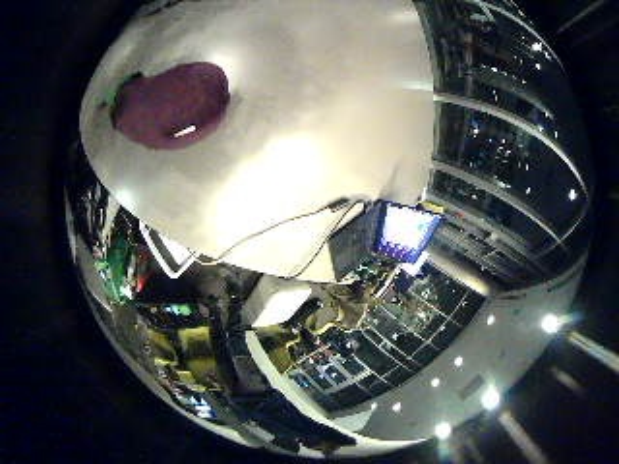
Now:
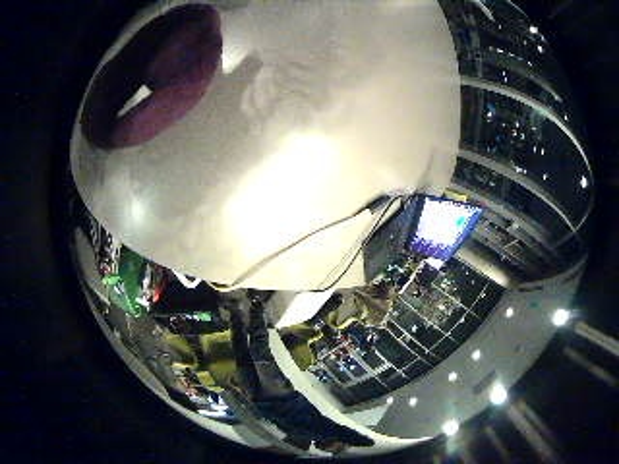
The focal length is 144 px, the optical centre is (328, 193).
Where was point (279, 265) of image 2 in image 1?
[255, 246]
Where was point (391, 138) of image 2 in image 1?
[350, 153]
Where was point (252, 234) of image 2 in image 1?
[237, 216]
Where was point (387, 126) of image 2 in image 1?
[346, 144]
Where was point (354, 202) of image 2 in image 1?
[318, 201]
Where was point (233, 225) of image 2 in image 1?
[225, 208]
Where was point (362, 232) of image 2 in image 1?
[325, 228]
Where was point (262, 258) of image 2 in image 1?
[242, 236]
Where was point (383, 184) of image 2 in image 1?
[349, 188]
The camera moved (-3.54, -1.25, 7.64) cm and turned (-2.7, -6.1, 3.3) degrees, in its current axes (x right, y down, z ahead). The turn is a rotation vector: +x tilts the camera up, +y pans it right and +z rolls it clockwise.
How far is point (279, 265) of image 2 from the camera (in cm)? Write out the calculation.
Same point in image 1: (255, 246)
Lens distortion: too large to triangulate
Depth ≈ 20.5 cm
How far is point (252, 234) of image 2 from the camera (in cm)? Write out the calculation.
Same point in image 1: (237, 216)
Lens distortion: too large to triangulate
Depth ≈ 15.7 cm
